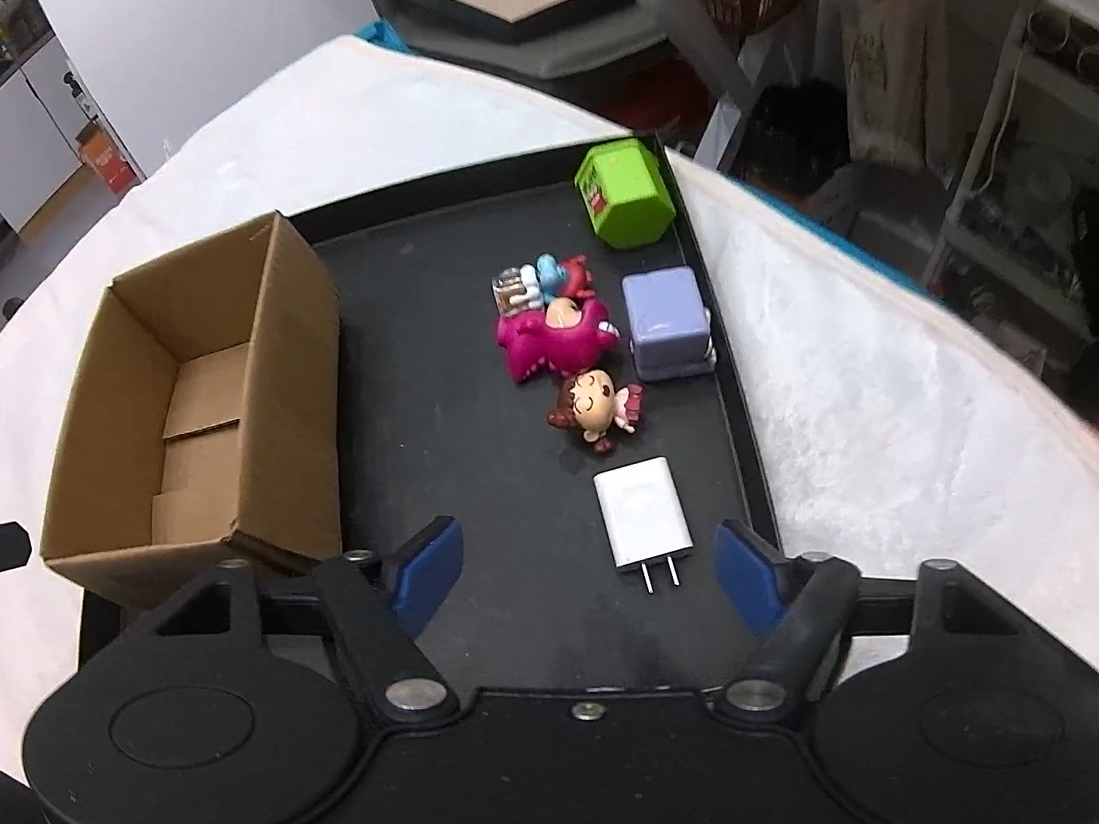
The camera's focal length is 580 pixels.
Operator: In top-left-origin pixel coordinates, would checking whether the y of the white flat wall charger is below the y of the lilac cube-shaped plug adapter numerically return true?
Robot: no
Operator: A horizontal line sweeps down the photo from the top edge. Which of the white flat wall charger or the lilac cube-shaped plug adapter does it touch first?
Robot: the lilac cube-shaped plug adapter
